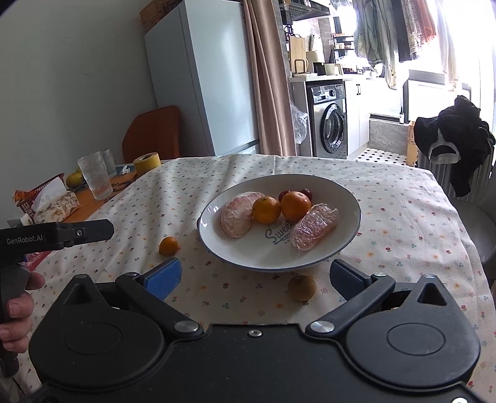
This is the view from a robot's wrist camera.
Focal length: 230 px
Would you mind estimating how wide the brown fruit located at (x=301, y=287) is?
Probably around 2.8 cm.

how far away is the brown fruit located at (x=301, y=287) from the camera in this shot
It's about 20.4 cm away.

